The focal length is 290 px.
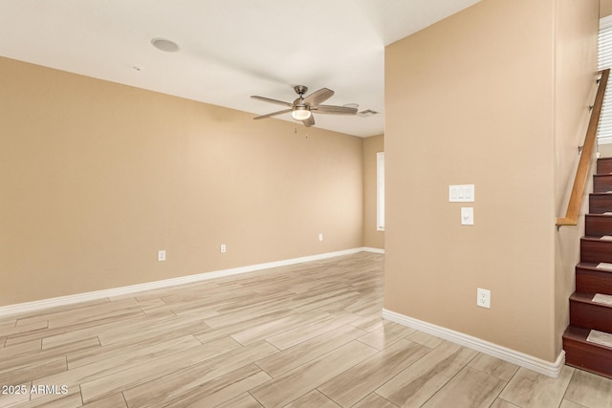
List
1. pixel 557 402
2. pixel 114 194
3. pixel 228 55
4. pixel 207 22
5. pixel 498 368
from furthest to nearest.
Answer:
pixel 114 194 > pixel 228 55 > pixel 207 22 > pixel 498 368 > pixel 557 402

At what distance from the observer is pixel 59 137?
10.6 feet

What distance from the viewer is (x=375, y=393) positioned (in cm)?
168

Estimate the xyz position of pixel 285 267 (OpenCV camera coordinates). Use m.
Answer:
(-0.36, 1.11, 5.13)

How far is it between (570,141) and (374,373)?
2.18 m

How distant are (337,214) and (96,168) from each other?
165 inches

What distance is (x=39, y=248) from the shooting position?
3.12 meters

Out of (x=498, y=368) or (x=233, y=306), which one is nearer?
(x=498, y=368)

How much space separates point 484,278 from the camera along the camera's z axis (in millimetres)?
2096

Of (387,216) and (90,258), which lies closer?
(387,216)

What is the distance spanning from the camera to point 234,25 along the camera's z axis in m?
2.45

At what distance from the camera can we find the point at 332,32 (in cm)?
256

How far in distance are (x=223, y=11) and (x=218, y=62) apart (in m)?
0.85

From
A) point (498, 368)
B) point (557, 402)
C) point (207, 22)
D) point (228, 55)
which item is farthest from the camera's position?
point (228, 55)

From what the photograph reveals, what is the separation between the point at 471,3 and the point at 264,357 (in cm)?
296

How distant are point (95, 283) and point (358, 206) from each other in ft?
16.0

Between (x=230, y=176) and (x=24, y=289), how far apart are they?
2.70m

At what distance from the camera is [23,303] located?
9.95ft

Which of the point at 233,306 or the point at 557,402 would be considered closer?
the point at 557,402

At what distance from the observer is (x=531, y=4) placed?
188cm

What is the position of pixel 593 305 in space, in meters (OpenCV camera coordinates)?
(1.98, 0.70, 2.02)

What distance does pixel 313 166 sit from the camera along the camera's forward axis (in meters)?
5.74

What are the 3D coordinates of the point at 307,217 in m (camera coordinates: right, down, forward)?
(0.03, 0.26, 5.63)
